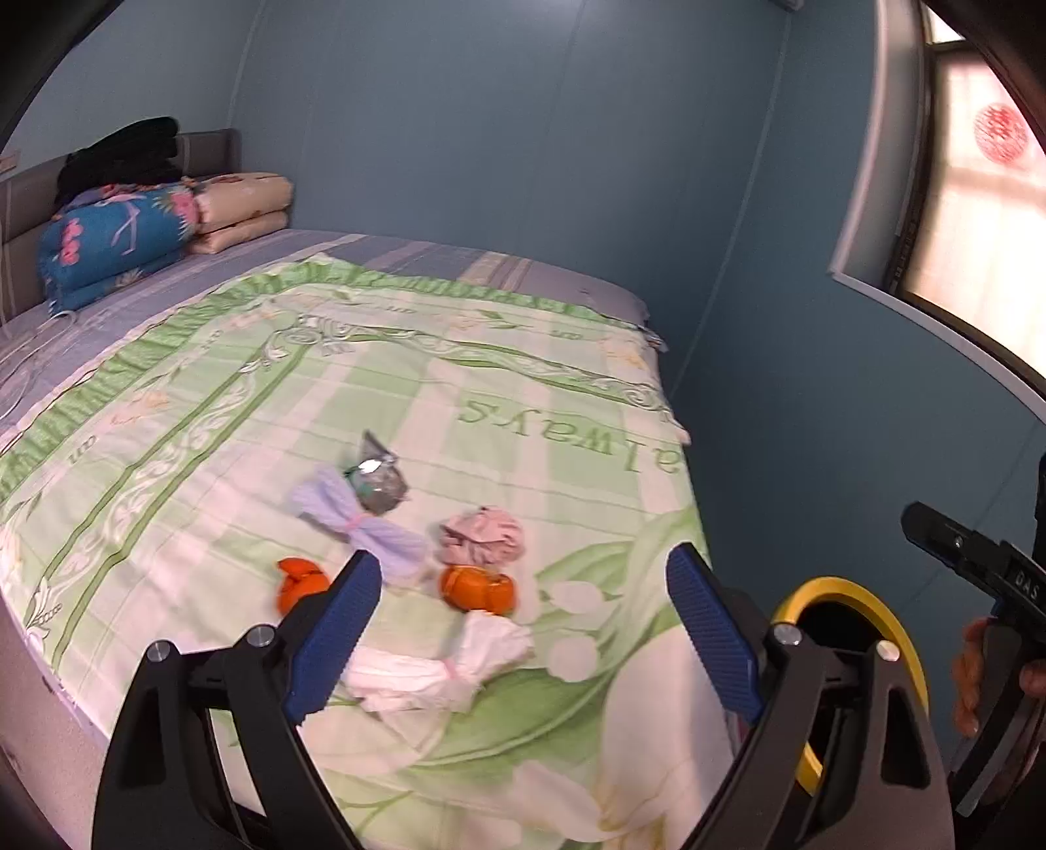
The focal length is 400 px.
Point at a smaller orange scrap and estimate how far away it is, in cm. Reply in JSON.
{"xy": [297, 582], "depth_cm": 26.7}
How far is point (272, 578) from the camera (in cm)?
29.5
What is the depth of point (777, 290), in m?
0.978
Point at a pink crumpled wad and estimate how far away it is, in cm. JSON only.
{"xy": [483, 537], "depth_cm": 36.3}
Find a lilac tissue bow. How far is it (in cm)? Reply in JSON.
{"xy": [355, 524], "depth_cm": 34.4}
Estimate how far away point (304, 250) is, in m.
1.250
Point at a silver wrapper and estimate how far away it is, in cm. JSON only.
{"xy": [378, 482], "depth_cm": 37.9}
